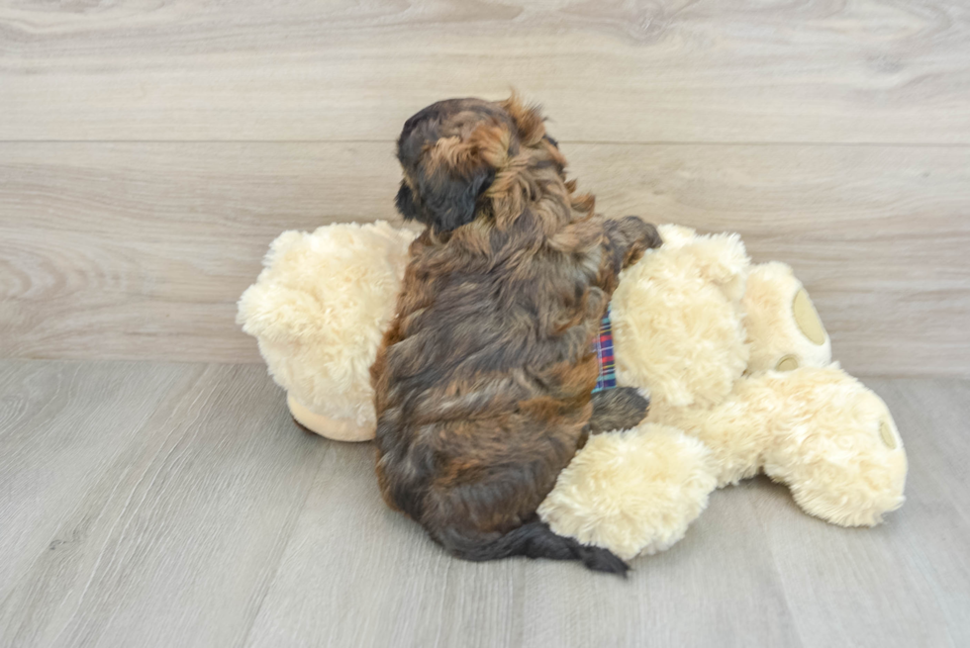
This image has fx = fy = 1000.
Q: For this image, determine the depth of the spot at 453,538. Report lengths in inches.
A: 19.7 inches
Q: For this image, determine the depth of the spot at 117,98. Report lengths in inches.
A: 24.5 inches
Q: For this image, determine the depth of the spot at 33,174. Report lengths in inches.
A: 25.6 inches
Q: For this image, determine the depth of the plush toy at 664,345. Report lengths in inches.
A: 20.9 inches
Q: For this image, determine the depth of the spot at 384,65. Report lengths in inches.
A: 23.3 inches
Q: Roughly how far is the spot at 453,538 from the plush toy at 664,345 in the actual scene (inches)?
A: 5.9 inches
